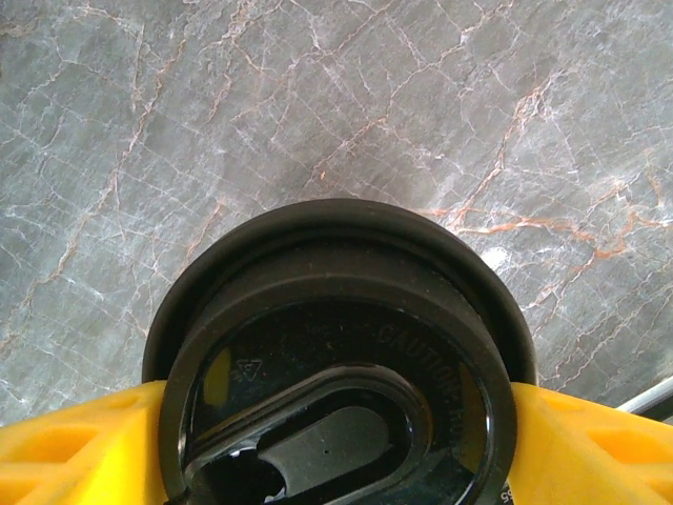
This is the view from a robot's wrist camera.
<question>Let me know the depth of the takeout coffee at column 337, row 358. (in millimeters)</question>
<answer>About 78 mm</answer>
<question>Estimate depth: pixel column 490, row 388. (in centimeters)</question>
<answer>About 8 cm</answer>
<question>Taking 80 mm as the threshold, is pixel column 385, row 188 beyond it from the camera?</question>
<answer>Yes</answer>
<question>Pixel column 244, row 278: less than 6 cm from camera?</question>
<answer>No</answer>
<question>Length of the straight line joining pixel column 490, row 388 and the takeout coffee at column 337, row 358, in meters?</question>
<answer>About 0.03 m</answer>
